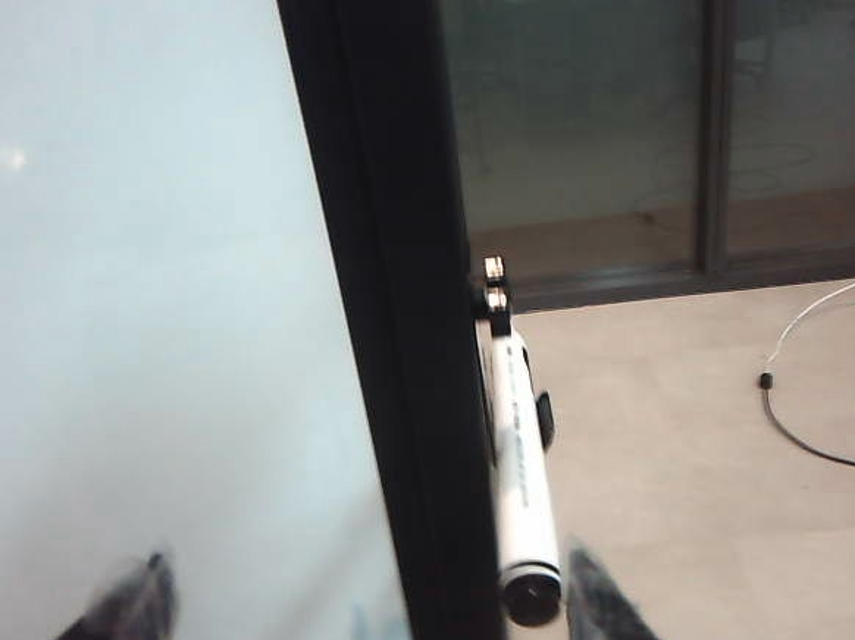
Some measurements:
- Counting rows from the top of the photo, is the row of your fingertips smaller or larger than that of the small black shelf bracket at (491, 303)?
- Larger.
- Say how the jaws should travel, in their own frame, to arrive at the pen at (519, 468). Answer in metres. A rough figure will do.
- 0.03 metres right, 0.06 metres down and 0.08 metres forward.
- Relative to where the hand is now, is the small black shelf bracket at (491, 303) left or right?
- Right.
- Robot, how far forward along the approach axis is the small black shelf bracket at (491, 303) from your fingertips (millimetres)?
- 96 millimetres.
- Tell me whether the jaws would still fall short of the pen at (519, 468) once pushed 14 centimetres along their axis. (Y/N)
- N.
